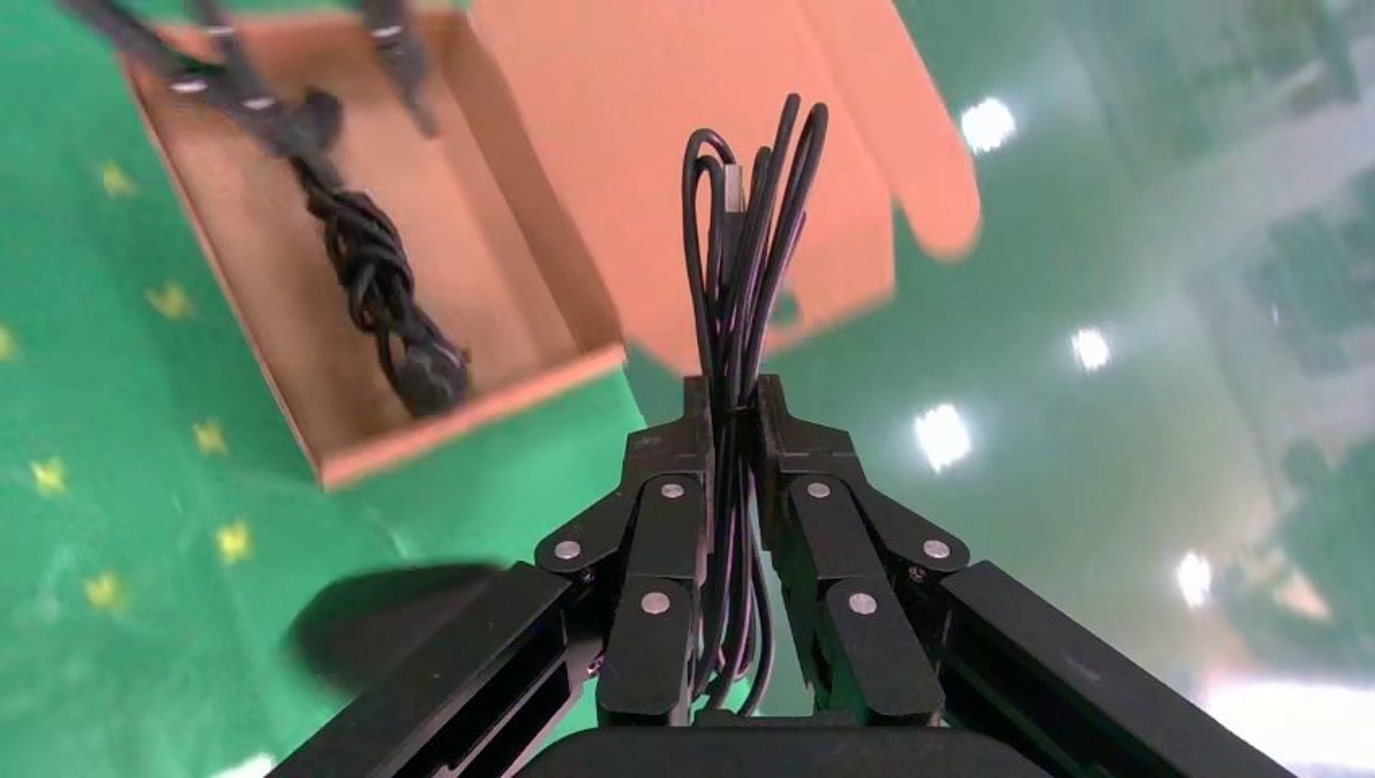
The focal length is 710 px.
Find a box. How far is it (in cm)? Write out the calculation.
Pixel: (532, 206)
Opposite edges: (218, 275), (915, 54)
Span in pixels = sqrt((915 - 218)^2 + (275 - 54)^2) = 731 px
Actual span ≈ 41.0 cm
Depth = focal length * actual span / span in pixels = 710 * 41.0 / 731 = 39.8 cm
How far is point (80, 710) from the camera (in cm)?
30.8
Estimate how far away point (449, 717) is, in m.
0.075
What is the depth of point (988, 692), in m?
0.089
